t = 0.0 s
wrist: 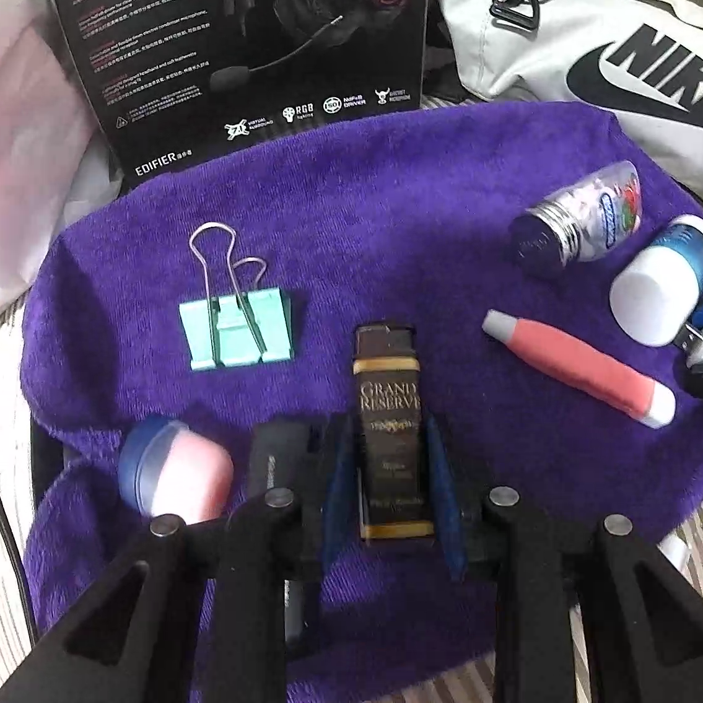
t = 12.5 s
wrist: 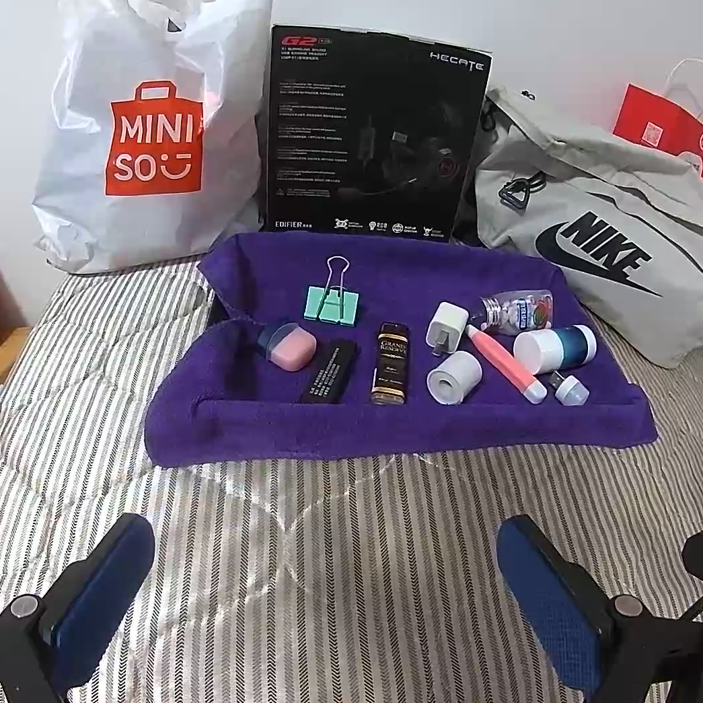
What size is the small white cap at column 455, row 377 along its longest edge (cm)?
4.2 centimetres
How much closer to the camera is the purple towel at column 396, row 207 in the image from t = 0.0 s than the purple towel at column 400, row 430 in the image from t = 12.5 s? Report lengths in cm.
6.8 centimetres
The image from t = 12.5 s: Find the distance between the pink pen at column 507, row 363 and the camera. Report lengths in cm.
30.5 centimetres
